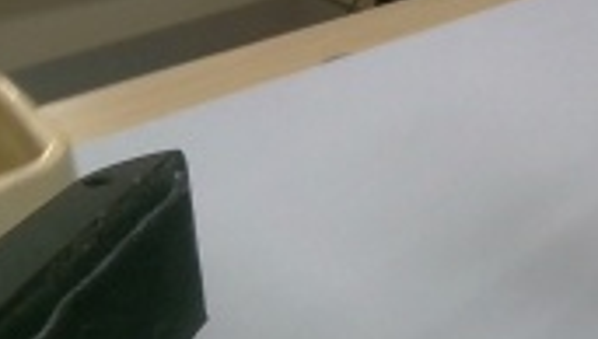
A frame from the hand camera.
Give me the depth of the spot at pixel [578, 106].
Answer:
44.7 cm
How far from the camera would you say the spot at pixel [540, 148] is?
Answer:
41.0 cm
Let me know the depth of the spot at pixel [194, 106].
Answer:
47.9 cm
